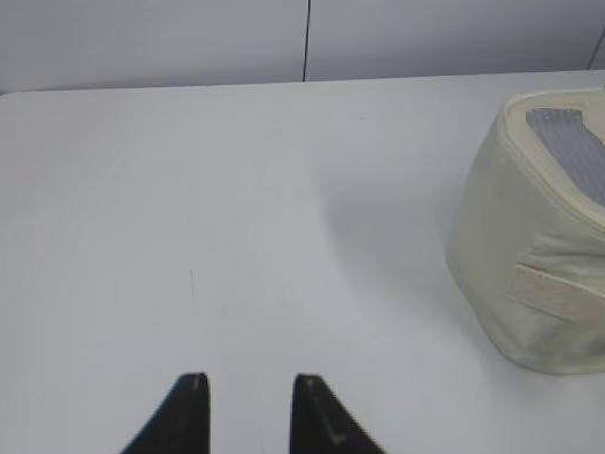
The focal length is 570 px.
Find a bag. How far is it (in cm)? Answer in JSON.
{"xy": [539, 249], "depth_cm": 35.0}
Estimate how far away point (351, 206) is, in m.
0.561
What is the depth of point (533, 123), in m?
0.391
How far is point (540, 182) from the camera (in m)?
0.343
